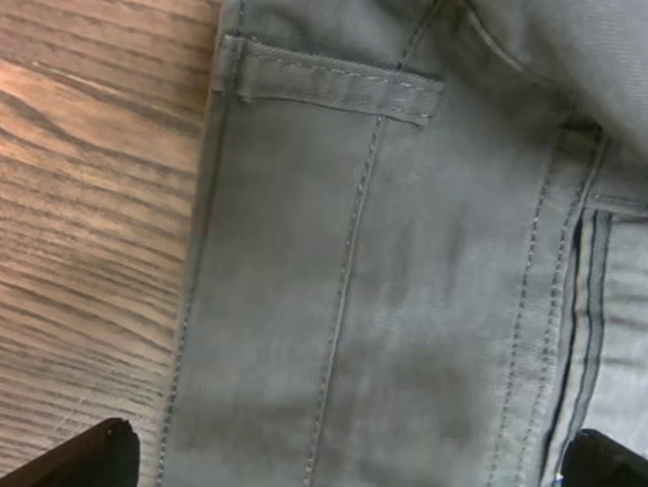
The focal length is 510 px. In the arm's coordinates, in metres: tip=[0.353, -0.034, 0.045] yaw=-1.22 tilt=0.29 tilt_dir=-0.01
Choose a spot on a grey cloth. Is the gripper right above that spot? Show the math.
Grey cloth: at (526, 233)
Where the gripper would land: (333, 353)
Error right in the image ≈ 0.054 m
Error up in the image ≈ 0.034 m
Image right, in the arm's axes = (cos(yaw), sin(yaw)) = (cos(-1.22), sin(-1.22)) = (0.344, -0.939)
Image up, in the arm's axes = (-sin(yaw), cos(yaw)) = (0.939, 0.344)
Move = error right × image right + error up × image up = 0.054 × (0.344, -0.939) + 0.034 × (0.939, 0.344) = (0.051, -0.039) m
New position = tip + move = (0.353, -0.034) + (0.051, -0.039) = (0.404, -0.073) m
Distance to move = √(0.051² + (-0.039)²) = 0.064 m
Lined up (within 0.02 m)? 0.064 ≥ 0.02, so no
